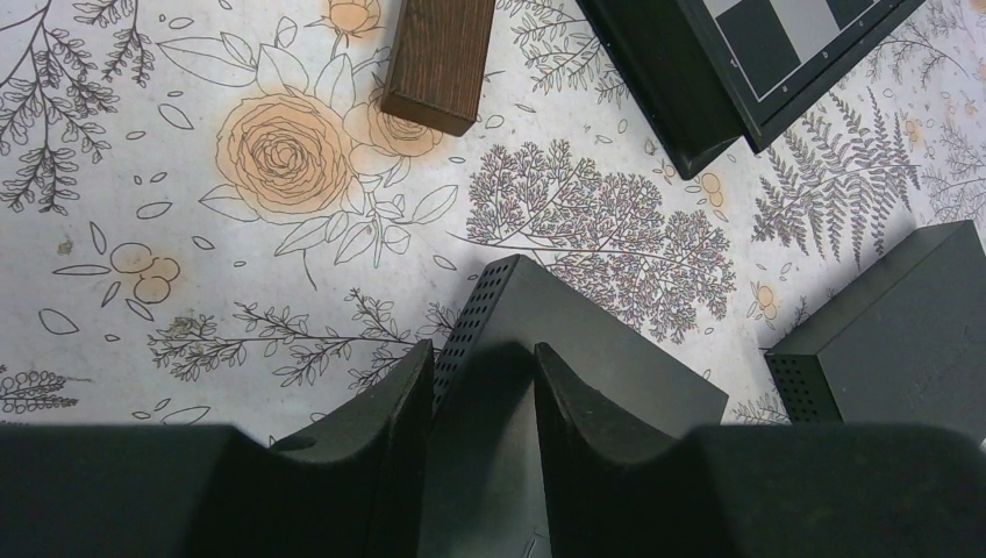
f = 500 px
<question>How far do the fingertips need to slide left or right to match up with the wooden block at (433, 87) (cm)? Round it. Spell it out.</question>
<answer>Two centimetres left.</answer>
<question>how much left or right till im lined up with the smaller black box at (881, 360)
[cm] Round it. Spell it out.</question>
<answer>Eighteen centimetres right.</answer>
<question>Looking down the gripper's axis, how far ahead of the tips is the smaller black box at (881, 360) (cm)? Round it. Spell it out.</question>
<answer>Four centimetres.</answer>
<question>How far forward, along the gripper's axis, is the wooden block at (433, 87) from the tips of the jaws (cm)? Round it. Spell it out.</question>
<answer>Seven centimetres.</answer>
